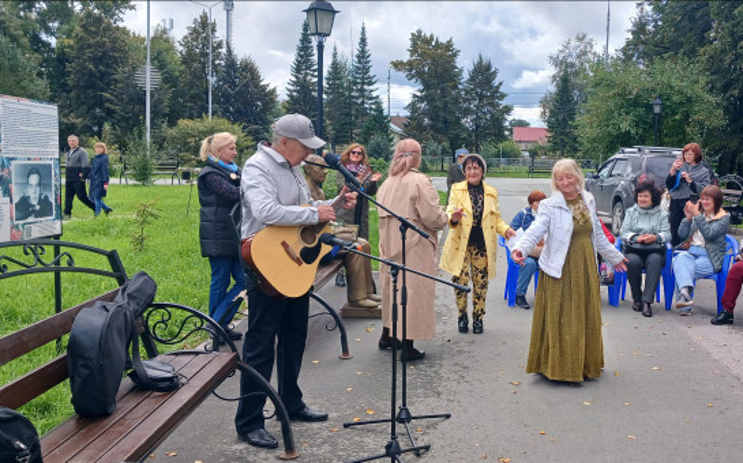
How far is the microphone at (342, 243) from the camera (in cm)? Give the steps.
Edges: (320, 236), (361, 247)
Actual size across the line of sight ≈ 24.2 cm
Apparent size = √((361 − 320)² + (247 − 236)²) = 42 px
Focal length ≈ 740 px
Distance = focal length × actual size ÷ apparent size = 740 × 24.2 ÷ 42 = 426.4 cm
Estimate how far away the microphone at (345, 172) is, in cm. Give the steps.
Edges: (326, 151), (357, 189)
Actual size across the line of sight ≈ 27.2 cm
Apparent size = √((357 − 326)² + (189 − 151)²) = 49 px
Distance = focal length × actual size ÷ apparent size = 740 × 27.2 ÷ 49 = 410.8 cm
